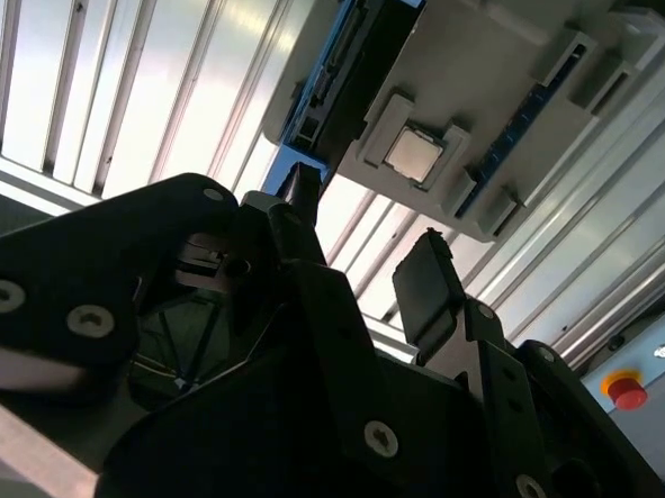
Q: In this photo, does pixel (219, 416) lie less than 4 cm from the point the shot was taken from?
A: no
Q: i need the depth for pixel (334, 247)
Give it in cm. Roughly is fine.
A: approximately 39 cm
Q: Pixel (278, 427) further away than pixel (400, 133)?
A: no
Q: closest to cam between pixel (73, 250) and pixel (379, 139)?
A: pixel (73, 250)
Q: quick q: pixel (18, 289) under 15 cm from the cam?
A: yes
